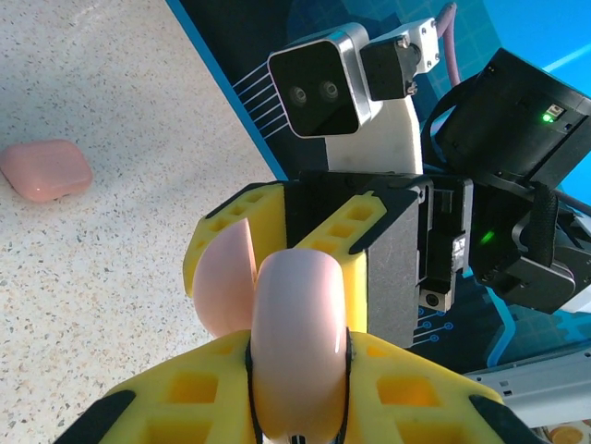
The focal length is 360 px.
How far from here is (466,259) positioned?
156mm

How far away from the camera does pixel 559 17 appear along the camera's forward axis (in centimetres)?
51.3

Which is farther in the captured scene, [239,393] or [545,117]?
[545,117]

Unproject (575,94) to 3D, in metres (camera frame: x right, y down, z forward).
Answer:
(0.135, -0.061, 0.172)

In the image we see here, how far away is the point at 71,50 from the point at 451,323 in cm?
78.1

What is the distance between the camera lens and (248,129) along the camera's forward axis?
0.651m

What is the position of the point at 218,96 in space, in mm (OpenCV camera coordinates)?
(-127, -205, 591)

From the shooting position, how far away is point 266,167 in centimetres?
63.1

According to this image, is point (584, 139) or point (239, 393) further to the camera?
point (584, 139)

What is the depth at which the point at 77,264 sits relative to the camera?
0.272 meters

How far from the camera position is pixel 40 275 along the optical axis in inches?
9.71

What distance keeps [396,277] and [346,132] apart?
0.231 ft

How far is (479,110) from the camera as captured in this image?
192 mm

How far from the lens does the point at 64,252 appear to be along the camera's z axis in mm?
268

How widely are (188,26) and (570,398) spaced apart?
0.743 meters

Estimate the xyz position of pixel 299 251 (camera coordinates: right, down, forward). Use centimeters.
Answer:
(0.1, 0.7, 8.1)

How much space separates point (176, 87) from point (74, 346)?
371 millimetres

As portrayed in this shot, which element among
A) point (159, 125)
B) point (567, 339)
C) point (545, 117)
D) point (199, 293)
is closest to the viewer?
point (199, 293)

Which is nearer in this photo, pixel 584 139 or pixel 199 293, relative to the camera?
pixel 199 293

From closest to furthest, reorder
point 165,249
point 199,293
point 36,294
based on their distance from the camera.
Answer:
point 199,293 < point 36,294 < point 165,249

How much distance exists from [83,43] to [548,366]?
1.973 ft

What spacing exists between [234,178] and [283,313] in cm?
46.7

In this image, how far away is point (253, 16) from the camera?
0.619 m
